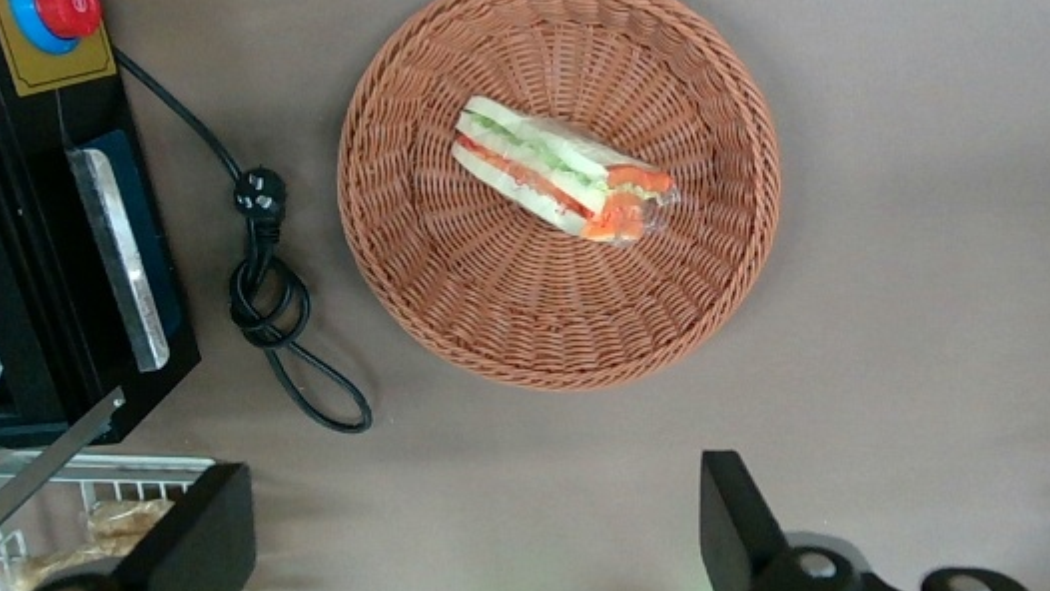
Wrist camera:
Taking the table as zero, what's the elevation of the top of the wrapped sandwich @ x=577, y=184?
Approximately 13.1 centimeters
